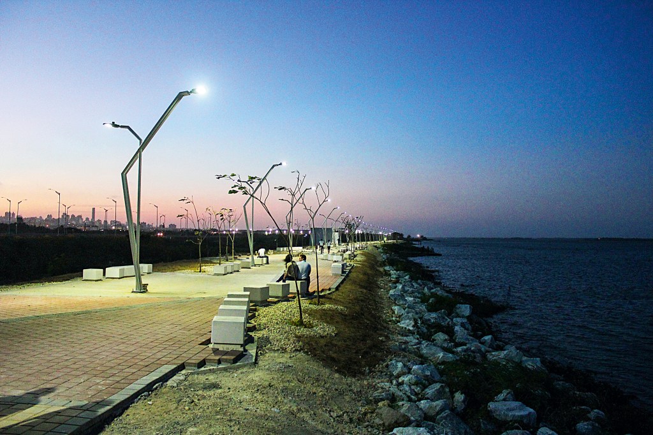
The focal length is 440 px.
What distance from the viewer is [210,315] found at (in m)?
10.2

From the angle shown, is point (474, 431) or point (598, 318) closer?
point (474, 431)

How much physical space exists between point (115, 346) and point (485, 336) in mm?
10585

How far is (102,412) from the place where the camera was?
180 inches

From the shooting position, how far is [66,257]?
32.6 m

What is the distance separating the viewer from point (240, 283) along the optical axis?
1756 cm

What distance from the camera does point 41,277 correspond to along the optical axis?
78.1ft

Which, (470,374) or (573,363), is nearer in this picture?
(470,374)

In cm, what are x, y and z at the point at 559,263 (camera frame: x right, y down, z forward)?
(3562, 707, 6700)

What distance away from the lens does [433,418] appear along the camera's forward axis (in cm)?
625

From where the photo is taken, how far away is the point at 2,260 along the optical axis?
98.8 feet

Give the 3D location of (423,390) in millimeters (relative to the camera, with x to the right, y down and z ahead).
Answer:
(1603, 2843, 7227)

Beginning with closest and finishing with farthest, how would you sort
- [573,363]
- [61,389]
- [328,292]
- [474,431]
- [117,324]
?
1. [61,389]
2. [474,431]
3. [117,324]
4. [573,363]
5. [328,292]

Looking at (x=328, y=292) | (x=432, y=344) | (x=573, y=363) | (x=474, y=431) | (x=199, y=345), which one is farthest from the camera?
(x=328, y=292)

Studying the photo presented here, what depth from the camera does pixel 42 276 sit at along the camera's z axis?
2472 cm

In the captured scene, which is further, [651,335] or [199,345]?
[651,335]

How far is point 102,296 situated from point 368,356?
909 cm

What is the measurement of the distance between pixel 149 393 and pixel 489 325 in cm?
1524

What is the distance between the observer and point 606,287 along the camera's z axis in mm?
35688

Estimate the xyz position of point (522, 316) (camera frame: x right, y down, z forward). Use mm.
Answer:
(9336, 4721, 20875)

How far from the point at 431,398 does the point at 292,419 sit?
8.76 ft

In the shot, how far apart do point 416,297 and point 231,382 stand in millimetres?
15491

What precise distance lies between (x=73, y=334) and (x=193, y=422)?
4579mm
